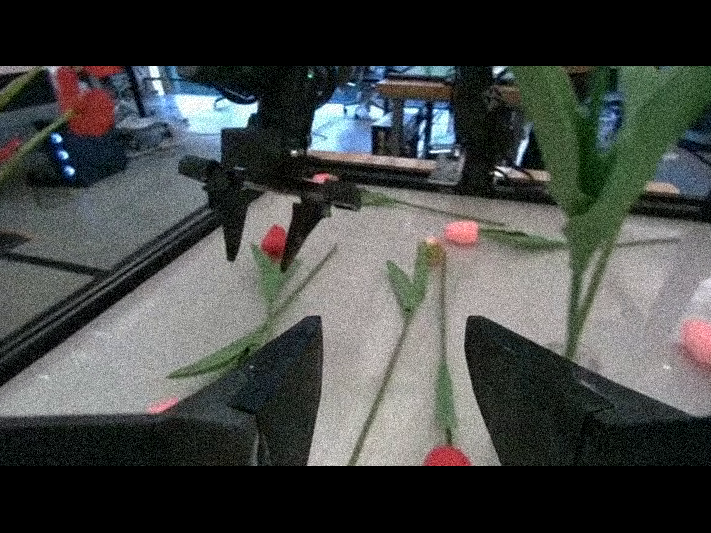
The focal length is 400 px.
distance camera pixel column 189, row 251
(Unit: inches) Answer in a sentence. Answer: From the lens, pixel column 189, row 251 is about 20.7 inches away.
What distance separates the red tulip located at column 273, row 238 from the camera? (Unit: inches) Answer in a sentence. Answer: In camera coordinates, the red tulip located at column 273, row 238 has a depth of 19.6 inches.
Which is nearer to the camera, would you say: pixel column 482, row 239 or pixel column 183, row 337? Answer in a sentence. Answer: Looking at pixel column 482, row 239 and pixel column 183, row 337, what sits nearer the lens is pixel column 183, row 337.
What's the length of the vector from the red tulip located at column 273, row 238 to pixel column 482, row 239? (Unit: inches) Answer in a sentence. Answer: Measured point to point, the red tulip located at column 273, row 238 and pixel column 482, row 239 are 11.2 inches apart.
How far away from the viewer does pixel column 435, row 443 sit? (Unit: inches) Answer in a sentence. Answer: The depth at pixel column 435, row 443 is 11.3 inches.
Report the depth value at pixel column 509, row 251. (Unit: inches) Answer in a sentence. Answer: In this image, the depth of pixel column 509, row 251 is roughly 20.5 inches.
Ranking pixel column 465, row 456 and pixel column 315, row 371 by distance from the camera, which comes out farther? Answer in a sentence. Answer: Of pixel column 465, row 456 and pixel column 315, row 371, the one farther from the camera is pixel column 465, row 456.
